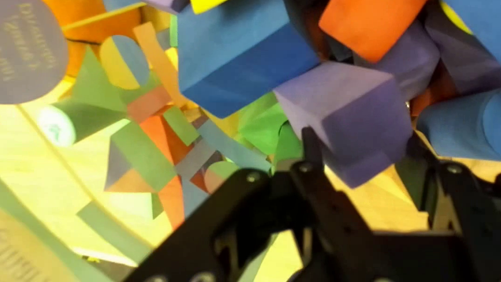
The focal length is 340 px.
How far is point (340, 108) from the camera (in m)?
0.144
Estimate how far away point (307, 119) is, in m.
0.159
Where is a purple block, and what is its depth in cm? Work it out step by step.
Position in the image: (342, 100)
Opposite edges: (318, 136), (400, 93)
Apparent size = sqrt((400 - 318)^2 + (136 - 93)^2) = 93 px
Actual size ≈ 4.1 cm
Depth = focal length * actual size / apparent size = 340 * 4.1 / 93 = 15.0 cm
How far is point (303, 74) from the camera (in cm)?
19.1
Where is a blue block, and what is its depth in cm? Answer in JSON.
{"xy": [266, 56], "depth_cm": 17.8}
